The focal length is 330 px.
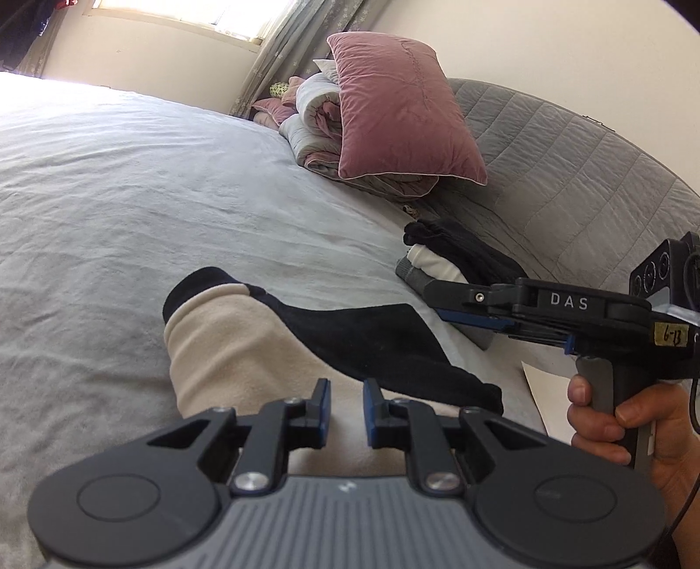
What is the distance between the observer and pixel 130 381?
6.44 inches

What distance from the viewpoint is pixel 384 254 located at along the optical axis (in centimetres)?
56.6

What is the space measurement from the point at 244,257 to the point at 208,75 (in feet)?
7.451

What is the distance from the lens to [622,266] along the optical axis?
24.22 inches

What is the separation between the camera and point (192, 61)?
5.252 feet

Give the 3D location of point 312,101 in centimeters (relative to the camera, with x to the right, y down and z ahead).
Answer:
(-10.5, -62.4, 84.3)

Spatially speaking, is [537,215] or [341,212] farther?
[537,215]

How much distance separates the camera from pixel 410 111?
0.747 meters

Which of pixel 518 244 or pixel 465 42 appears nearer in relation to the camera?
pixel 518 244

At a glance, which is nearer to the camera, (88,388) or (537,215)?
(88,388)

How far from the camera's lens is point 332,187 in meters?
0.835

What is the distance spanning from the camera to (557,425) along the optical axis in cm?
36.2

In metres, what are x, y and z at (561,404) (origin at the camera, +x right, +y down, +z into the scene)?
(0.334, 0.148, 0.415)

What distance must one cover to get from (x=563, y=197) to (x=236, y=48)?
7.475 ft

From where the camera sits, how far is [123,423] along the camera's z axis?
0.463 feet

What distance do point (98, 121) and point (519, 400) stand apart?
97.0 cm

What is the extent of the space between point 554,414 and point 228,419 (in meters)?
0.460

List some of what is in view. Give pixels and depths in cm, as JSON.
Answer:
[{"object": "bed", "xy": [131, 197], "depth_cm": 31.9}, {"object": "headboard", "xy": [568, 174], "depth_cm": 78.0}, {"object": "pink pillow", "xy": [403, 109], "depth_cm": 74.6}, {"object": "rolled quilt", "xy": [315, 127], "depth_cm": 89.0}]
